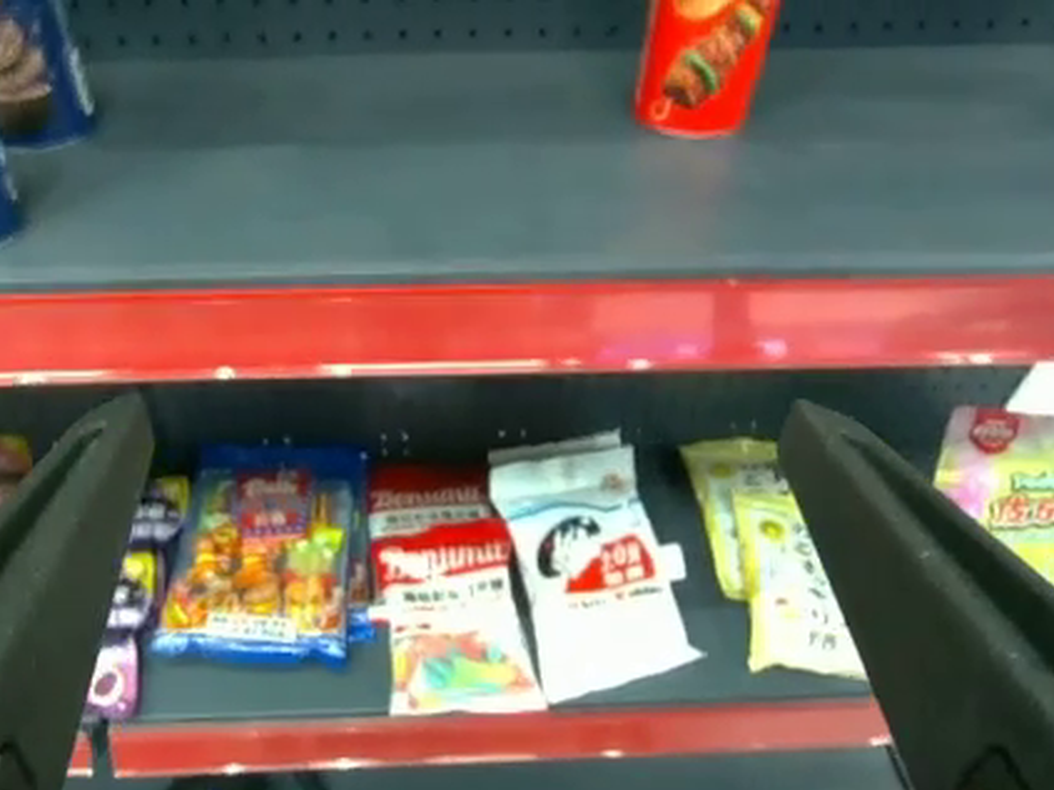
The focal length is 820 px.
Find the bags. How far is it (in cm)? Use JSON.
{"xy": [437, 586], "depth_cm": 70.4}
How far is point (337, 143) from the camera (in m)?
0.477
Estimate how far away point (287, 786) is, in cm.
101.0
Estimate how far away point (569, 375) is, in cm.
79.3
